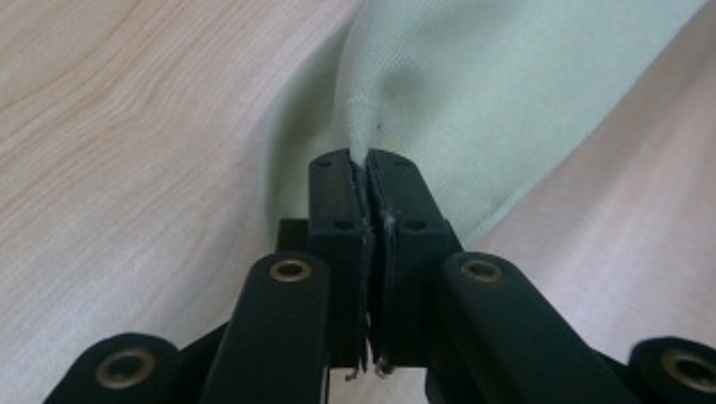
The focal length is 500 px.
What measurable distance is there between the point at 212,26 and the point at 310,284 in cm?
14.8

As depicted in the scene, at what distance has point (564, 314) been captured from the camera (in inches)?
6.33

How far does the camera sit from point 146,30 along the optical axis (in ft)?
0.597

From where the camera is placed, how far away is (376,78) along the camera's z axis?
12.6 centimetres

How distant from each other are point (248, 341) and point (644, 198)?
0.526 feet

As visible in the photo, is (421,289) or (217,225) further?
(217,225)

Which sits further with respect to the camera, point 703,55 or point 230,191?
point 703,55

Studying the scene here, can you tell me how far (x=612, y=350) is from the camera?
0.519 ft

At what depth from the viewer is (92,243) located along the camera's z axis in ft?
0.506

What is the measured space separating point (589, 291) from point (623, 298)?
1.1 cm

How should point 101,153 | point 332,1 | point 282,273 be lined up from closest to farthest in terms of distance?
point 282,273 < point 101,153 < point 332,1

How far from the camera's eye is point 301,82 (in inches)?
6.94

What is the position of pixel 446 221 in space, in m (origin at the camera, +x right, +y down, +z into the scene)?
(0.015, 0.003, 0.086)

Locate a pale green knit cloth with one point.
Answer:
[523,41]

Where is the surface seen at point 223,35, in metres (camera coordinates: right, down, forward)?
(-0.052, -0.065, 0.184)

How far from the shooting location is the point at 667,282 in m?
0.167

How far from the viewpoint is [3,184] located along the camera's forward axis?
15.8 centimetres

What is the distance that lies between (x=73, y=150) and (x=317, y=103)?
0.087m
